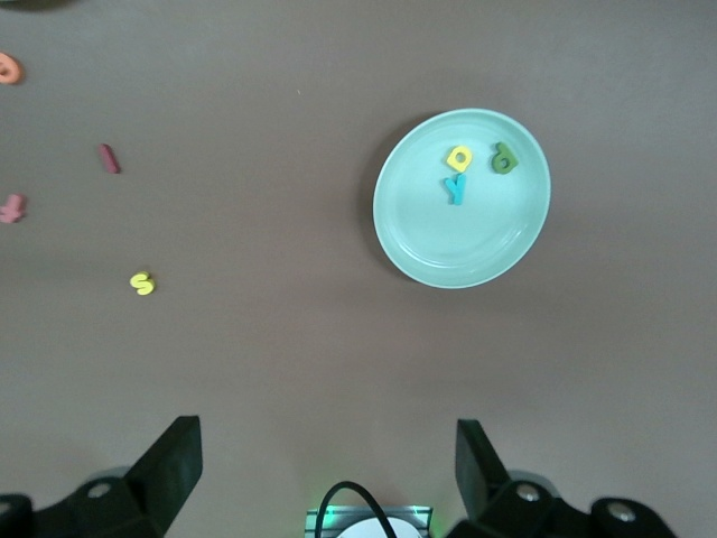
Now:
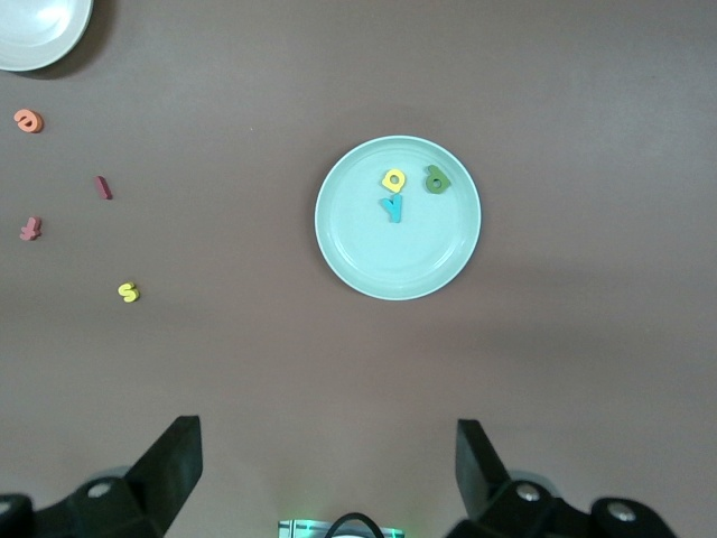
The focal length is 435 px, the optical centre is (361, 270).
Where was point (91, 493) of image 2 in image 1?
on the gripper
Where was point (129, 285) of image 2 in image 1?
[143, 275]
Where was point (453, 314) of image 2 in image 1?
[503, 299]
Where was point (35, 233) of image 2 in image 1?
[18, 214]
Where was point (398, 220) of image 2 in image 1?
[459, 202]
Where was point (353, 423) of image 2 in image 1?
[391, 410]
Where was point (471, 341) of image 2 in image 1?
[517, 326]
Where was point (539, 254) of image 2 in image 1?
[595, 238]
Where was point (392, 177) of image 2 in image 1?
[458, 155]
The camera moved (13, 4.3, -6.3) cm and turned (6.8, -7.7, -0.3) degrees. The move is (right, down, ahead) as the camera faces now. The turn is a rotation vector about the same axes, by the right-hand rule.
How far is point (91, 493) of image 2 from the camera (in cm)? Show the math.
Same point in image 1: it moves with the camera, so can't triangulate
Depth: about 10.3 cm
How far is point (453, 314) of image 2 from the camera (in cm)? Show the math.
Same point in image 1: (503, 299)
Lens distortion: small
Without the rotation = (503, 299) rotated by (-6.8, 7.7, 0.3) degrees = (574, 356)
Disparity in x = 574 - 453 = 121 px
Pixels from centre = 574 - 361 = 213 px
Depth = (focal length * move right - pixels from centre * move ahead) / disparity = (435 * 13 - 213 * (-6.3)) / 121 = (5655 - (-1341.9)) / 121 = 6996.9 / 121 = 57.8 cm
